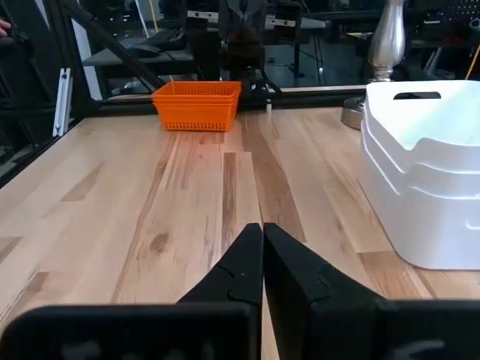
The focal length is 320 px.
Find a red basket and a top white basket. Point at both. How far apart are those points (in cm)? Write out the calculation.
Red basket: pixel (197, 104), depth ~ 58.9 cm
Top white basket: pixel (472, 130), depth ~ 37.5 cm
Offset in the image plane ~ 35.4 cm
Depth offset = 58.9 - 37.5 = 21.4 cm
Distance = sqrt(offset in the image plane**2 + depth offset**2) = sqrt(35.4**2 + 21.4**2) = 41.4 cm
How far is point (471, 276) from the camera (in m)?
0.283
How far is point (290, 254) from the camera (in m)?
0.079
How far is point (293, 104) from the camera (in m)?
0.729
